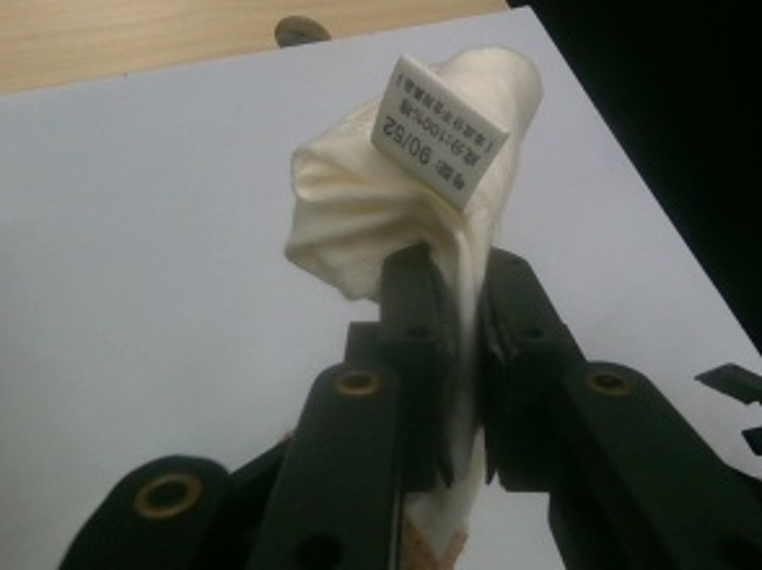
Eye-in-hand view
please estimate depth for the small printed size label
I need it in centimeters. Just the number.
Answer: 9.3
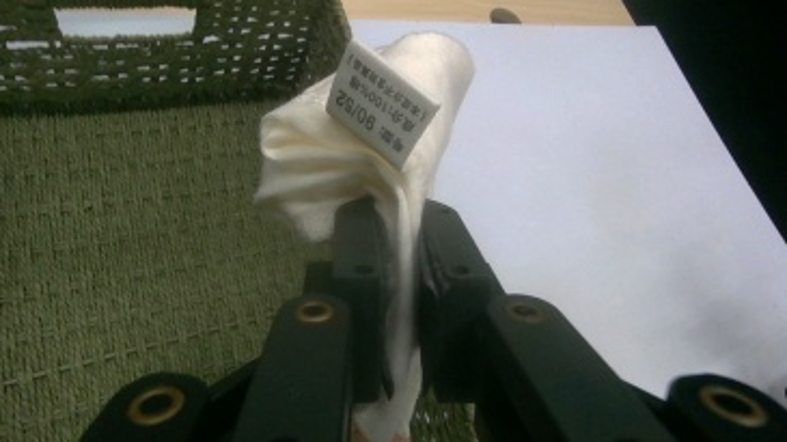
please estimate depth for the woven green basket
I need it in centimeters. Just the number.
Answer: 29.7
